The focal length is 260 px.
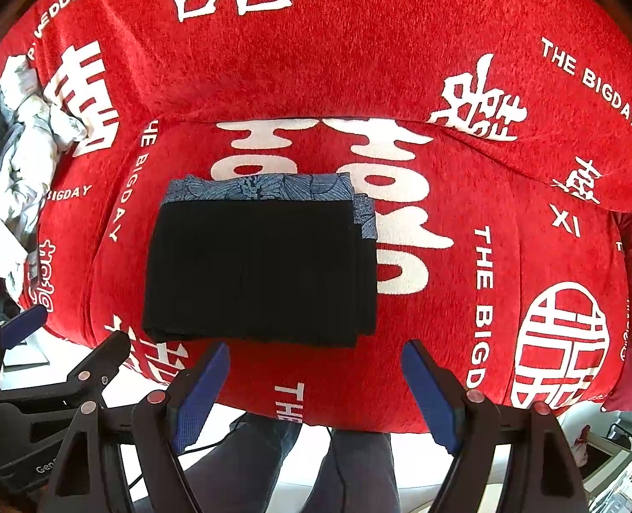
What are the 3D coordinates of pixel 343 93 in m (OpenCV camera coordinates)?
(0.040, -0.239, 0.327)

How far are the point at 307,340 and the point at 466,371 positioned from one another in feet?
0.78

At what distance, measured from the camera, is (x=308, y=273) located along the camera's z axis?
27.1 centimetres

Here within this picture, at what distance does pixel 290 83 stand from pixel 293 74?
1.7 centimetres

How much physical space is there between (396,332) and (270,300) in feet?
0.53

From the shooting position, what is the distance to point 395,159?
370mm

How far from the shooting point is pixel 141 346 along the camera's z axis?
330 mm

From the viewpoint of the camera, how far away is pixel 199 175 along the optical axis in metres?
0.38

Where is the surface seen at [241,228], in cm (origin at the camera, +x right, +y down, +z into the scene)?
(-8.3, -3.1, 28.5)

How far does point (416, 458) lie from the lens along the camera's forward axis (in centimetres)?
69.7

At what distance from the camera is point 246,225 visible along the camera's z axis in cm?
28.5

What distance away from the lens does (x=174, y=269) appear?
0.28 meters

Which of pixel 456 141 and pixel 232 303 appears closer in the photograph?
pixel 232 303

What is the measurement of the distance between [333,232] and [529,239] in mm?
374

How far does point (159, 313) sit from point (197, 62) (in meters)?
0.38

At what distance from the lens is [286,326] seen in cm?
26.3

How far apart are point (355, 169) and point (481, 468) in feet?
1.22

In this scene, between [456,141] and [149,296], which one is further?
[456,141]

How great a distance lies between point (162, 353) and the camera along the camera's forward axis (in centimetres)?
32.4

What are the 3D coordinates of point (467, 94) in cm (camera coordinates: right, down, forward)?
(22.2, -24.6, 28.5)
